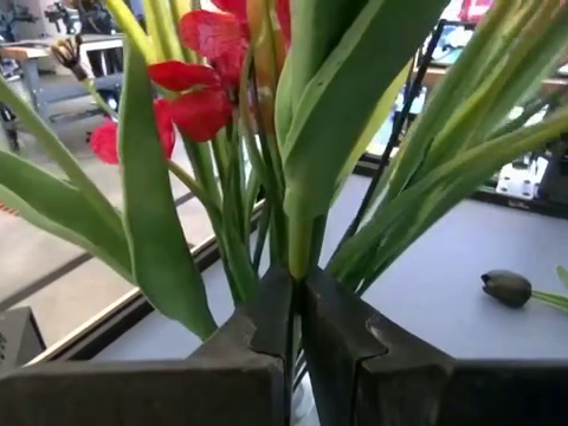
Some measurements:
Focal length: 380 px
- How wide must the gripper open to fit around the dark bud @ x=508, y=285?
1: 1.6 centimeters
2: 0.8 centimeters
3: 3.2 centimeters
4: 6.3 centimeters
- 3
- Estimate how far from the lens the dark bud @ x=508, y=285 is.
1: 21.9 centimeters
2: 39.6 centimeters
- 2
